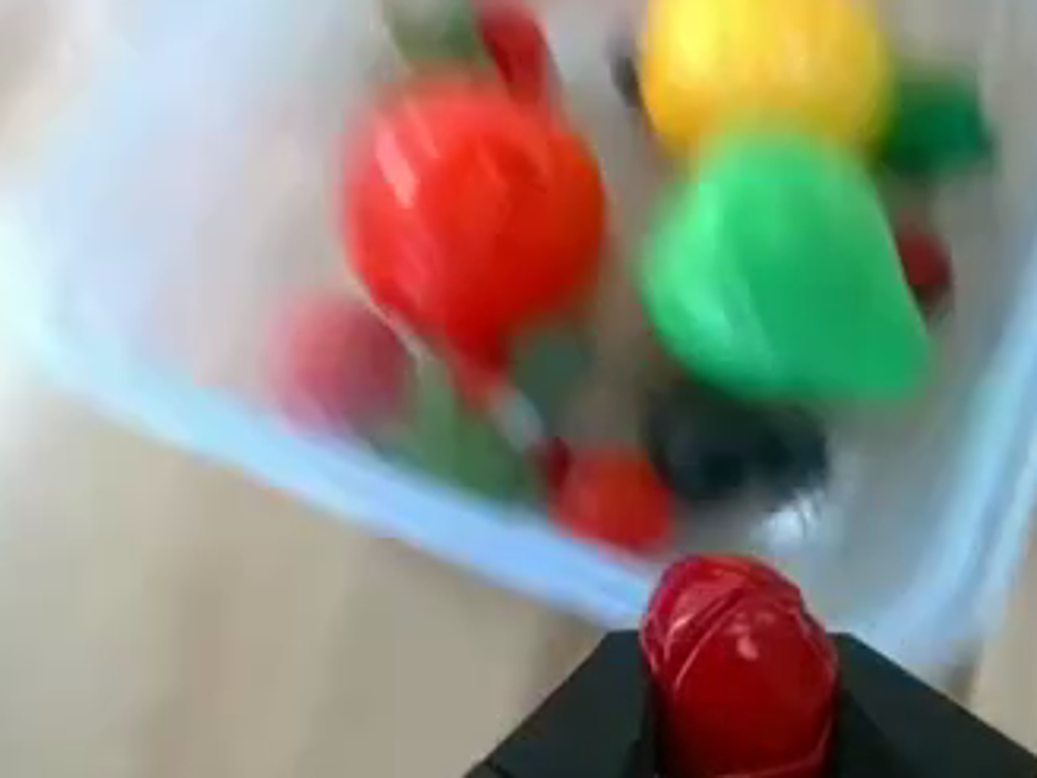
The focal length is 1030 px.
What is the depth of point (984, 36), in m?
0.256
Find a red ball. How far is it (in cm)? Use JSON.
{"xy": [735, 643], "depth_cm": 9.1}
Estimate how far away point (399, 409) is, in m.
0.192
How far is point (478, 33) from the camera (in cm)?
22.7
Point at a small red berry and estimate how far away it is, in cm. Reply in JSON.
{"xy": [608, 504], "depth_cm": 18.9}
